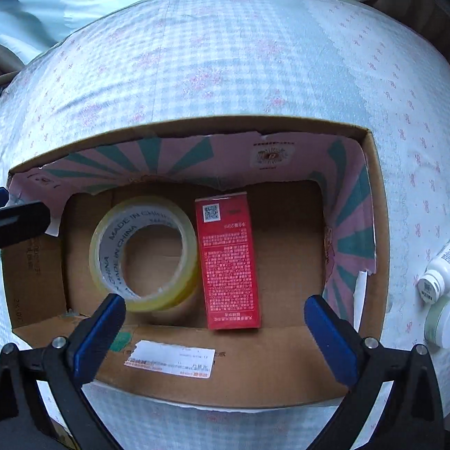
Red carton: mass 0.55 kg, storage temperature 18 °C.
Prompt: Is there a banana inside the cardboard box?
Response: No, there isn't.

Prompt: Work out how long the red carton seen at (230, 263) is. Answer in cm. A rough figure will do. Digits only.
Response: 10

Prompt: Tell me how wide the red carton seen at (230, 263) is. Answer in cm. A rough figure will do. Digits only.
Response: 4

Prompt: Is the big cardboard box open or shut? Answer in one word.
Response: Open

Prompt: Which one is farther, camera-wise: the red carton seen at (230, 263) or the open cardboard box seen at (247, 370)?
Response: red carton

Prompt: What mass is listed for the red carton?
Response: 0.55 kg

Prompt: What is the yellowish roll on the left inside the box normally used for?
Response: Sealing or sticking things together

